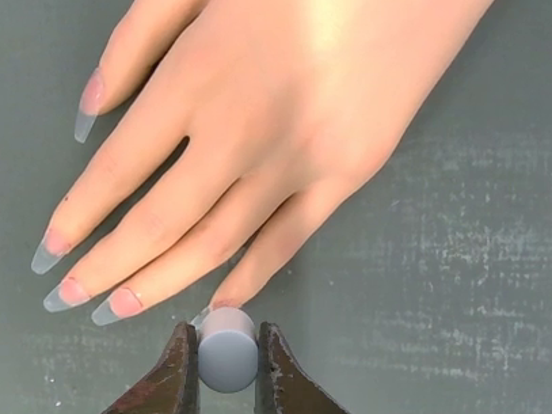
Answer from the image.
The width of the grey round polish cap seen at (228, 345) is 1.4 cm.
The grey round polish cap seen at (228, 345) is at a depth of 12.6 cm.
